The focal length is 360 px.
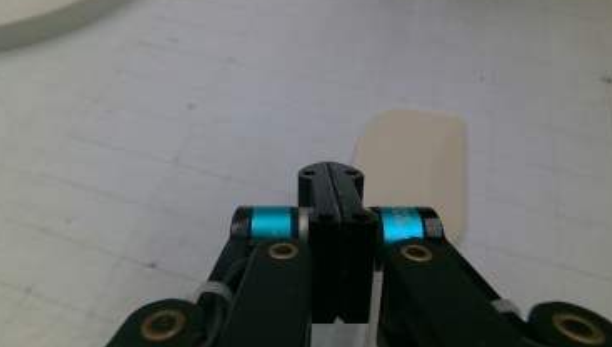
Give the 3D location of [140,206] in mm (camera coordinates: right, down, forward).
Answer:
(-61, 12, 131)

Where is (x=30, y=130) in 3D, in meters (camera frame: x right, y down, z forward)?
(-0.116, -0.018, 0.147)

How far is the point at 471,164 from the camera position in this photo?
143 mm

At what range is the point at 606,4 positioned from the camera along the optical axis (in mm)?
195

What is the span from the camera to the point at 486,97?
0.527ft

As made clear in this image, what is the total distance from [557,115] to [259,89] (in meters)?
0.13

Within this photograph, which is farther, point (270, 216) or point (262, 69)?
point (262, 69)

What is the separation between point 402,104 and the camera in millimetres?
158

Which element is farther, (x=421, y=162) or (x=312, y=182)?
(x=421, y=162)

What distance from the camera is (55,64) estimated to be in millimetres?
167

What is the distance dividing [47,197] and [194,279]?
67 mm

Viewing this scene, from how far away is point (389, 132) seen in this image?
15.0 centimetres

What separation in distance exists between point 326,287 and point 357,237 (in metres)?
0.01

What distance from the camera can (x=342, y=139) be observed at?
0.15m

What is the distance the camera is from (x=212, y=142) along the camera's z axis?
0.15 m

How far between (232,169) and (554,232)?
0.12 m

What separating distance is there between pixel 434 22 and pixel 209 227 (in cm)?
14.9

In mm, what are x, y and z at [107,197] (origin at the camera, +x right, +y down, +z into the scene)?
(-75, 9, 133)

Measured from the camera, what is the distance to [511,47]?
0.580ft

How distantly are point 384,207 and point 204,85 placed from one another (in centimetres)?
10.9

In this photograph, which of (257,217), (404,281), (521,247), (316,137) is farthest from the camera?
(316,137)

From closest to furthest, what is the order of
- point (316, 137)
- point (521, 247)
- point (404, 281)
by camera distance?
point (404, 281) → point (521, 247) → point (316, 137)
